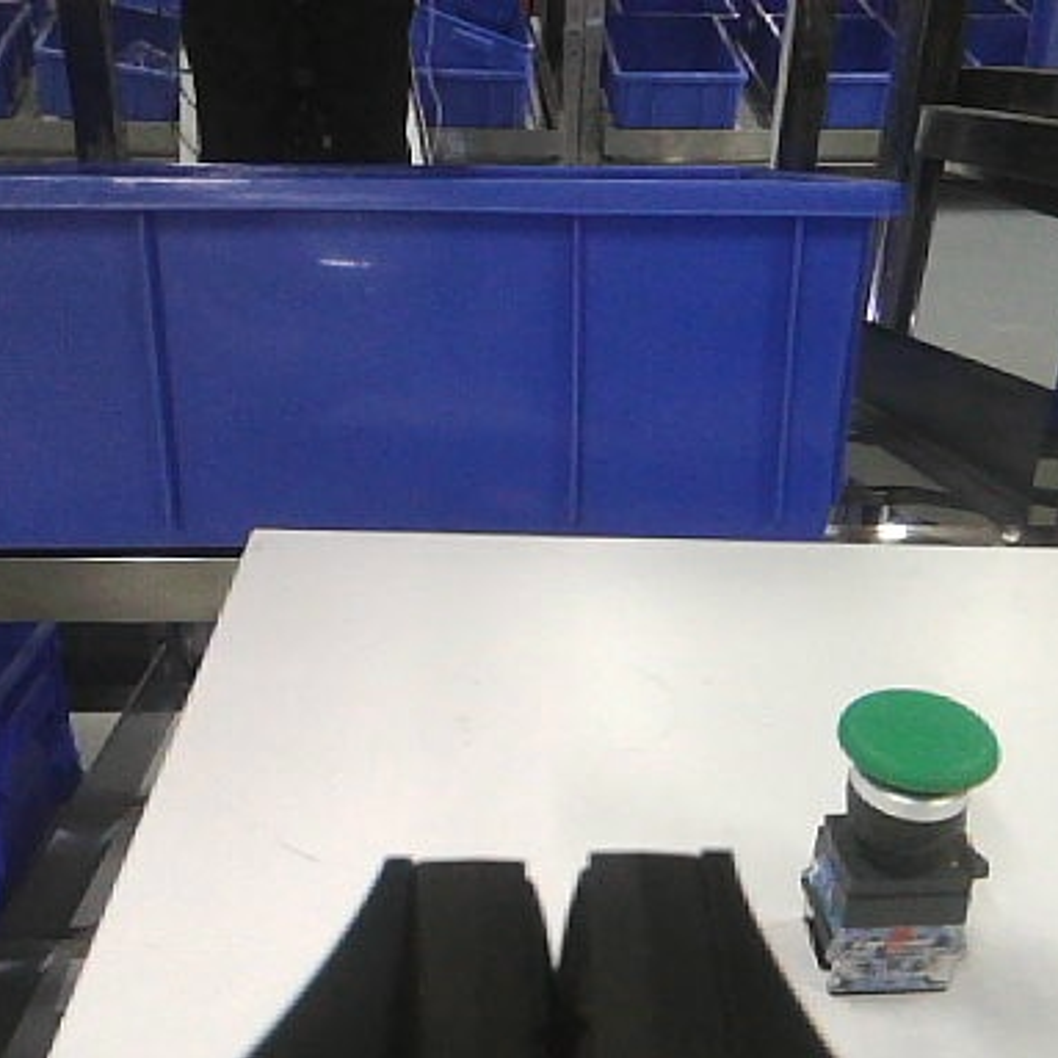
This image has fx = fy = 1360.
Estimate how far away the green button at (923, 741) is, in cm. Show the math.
Physical span ≈ 3.6 cm
Opposite edges: (841, 741), (995, 741)
Span in the image = 995 − 841 = 154 px
Distance from the camera = focal length × physical span ÷ span in the image = 1360 × 3.6 ÷ 154 = 31.8 cm
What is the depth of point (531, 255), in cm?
59.3
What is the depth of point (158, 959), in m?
0.349
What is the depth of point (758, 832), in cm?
40.2
